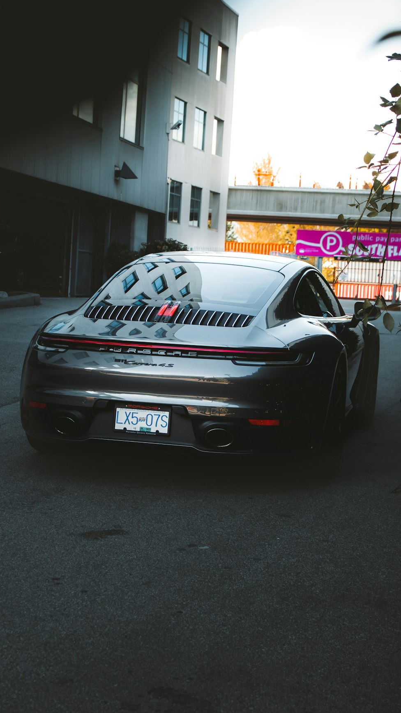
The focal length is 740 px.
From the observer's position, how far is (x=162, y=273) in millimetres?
5041

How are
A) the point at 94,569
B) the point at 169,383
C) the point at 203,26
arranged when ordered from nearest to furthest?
the point at 203,26
the point at 94,569
the point at 169,383

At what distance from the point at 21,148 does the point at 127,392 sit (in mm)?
13253

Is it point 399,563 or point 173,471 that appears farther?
point 173,471

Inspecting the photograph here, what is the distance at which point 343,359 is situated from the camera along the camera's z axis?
194 inches

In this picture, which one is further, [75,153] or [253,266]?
[75,153]

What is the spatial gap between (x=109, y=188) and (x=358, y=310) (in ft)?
57.4

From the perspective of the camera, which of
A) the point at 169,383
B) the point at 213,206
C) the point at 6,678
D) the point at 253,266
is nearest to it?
the point at 6,678

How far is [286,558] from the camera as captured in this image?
3353 millimetres

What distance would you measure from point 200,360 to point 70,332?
85 centimetres

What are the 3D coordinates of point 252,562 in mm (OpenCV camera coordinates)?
(230, 919, 3288)

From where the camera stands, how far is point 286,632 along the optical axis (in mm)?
2616

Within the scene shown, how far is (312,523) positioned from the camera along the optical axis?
3865mm

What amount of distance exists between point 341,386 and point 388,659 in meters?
2.59

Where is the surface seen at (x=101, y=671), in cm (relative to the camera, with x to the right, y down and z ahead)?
(-31, 97, 228)

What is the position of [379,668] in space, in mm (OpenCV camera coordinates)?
(578, 1008, 2387)

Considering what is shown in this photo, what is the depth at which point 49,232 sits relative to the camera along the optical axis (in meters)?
20.3

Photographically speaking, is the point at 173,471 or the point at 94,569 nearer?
the point at 94,569

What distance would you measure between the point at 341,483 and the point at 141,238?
67.4 ft

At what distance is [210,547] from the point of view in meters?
3.45

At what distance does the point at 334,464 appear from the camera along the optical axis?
4.68m

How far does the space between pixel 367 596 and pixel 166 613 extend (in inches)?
32.8

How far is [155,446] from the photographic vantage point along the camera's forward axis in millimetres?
4130
